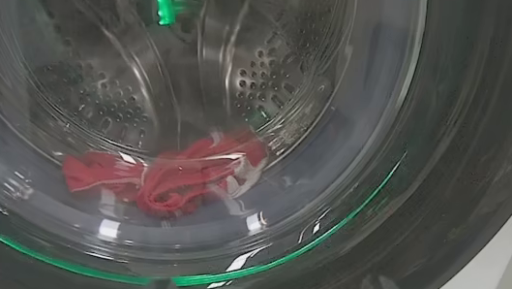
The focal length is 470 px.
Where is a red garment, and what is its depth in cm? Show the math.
Pixel: (215, 166)
Endpoints: (163, 153), (172, 214)
Span in pixels = √((172 − 163)² + (214 − 153)²) = 62 px
True span ≈ 4.9 cm
Depth = focal length × true span ÷ span in pixels = 470 × 4.9 ÷ 62 = 37.1 cm
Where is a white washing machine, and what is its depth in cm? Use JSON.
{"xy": [30, 93], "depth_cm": 32.1}
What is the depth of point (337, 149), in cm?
34.2
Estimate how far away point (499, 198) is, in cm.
30.3
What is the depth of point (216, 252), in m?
0.348
